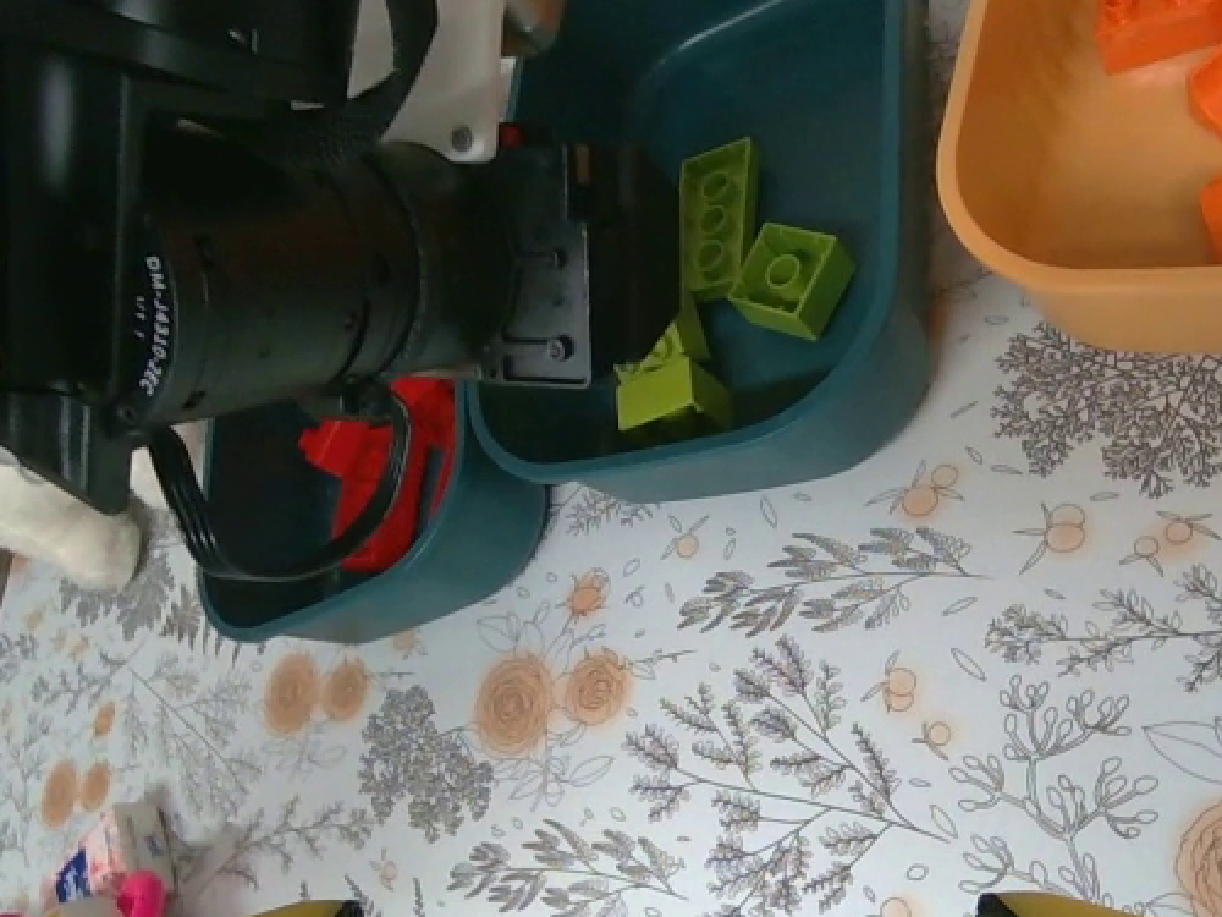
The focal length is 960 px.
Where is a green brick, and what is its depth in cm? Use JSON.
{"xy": [668, 404], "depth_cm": 33.8}
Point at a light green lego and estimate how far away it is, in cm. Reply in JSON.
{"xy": [797, 270], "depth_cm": 33.3}
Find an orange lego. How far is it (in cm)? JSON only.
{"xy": [1147, 28], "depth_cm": 29.3}
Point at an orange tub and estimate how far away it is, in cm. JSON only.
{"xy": [1076, 172], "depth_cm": 30.8}
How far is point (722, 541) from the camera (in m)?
0.353
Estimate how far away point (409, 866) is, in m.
0.396
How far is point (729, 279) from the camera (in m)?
0.361
